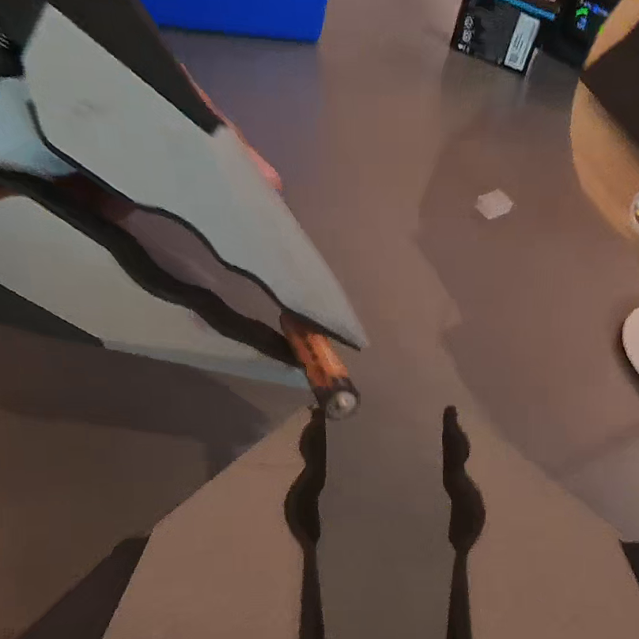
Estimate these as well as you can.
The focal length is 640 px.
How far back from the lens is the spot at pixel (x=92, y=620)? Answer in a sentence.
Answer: The spot at pixel (x=92, y=620) has a depth from the camera of 7.7 cm.
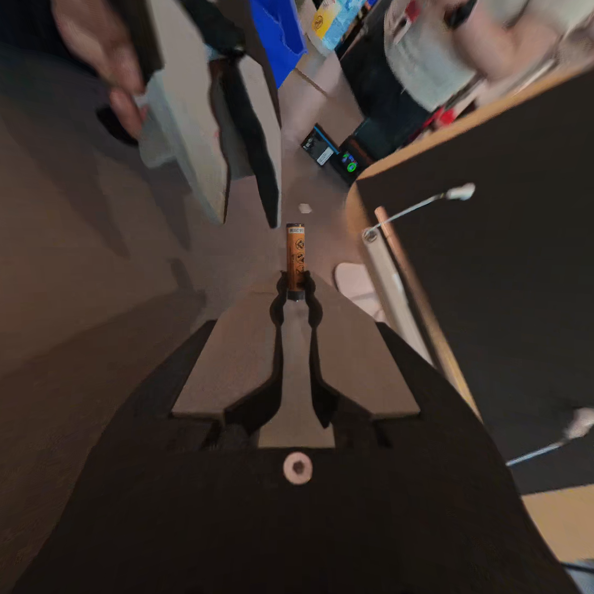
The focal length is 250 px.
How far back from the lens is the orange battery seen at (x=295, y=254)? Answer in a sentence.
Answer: The orange battery seen at (x=295, y=254) has a depth from the camera of 13.6 cm.
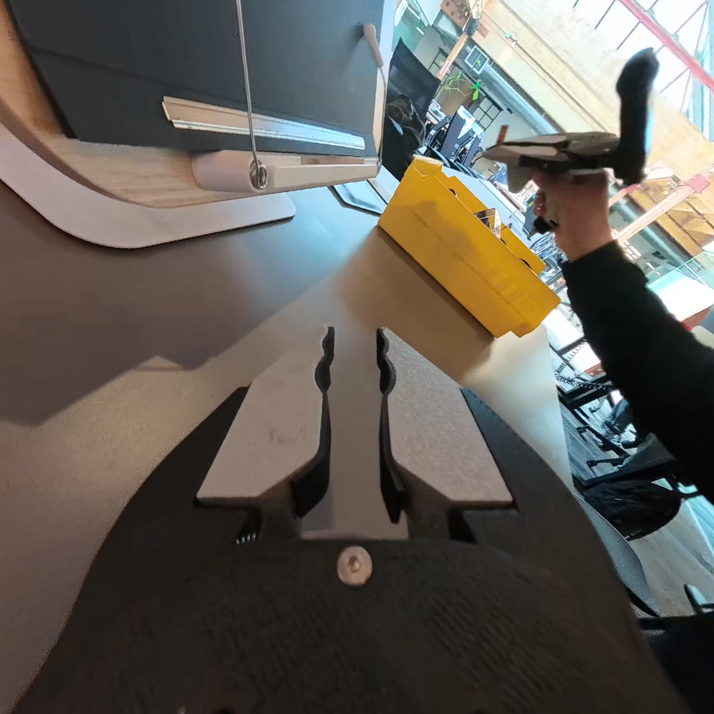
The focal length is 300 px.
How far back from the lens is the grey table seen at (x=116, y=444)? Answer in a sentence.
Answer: The grey table seen at (x=116, y=444) has a depth from the camera of 12.6 cm.
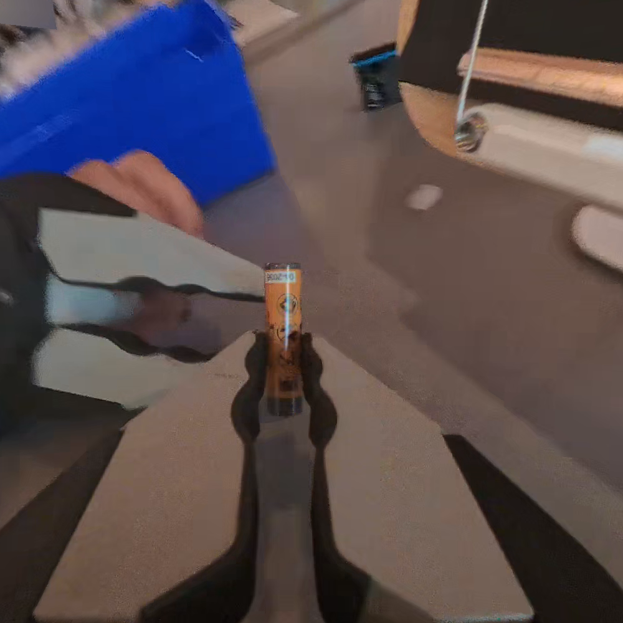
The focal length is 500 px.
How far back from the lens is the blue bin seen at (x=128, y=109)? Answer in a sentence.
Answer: The blue bin seen at (x=128, y=109) has a depth from the camera of 35.6 cm.
